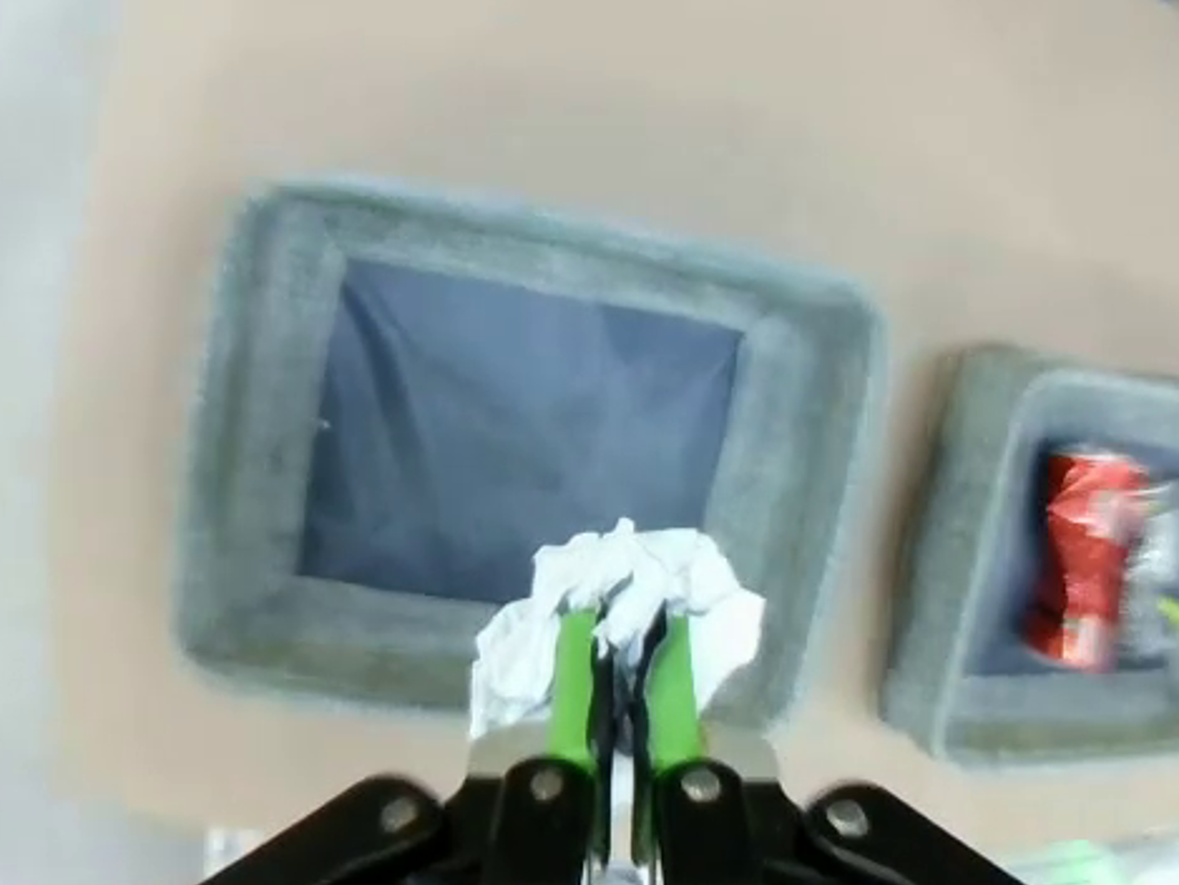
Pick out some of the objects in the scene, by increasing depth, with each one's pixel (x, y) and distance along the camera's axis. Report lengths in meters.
- gray fabric bin: [403, 398]; 0.438 m
- crushed red can: [1094, 496]; 0.456 m

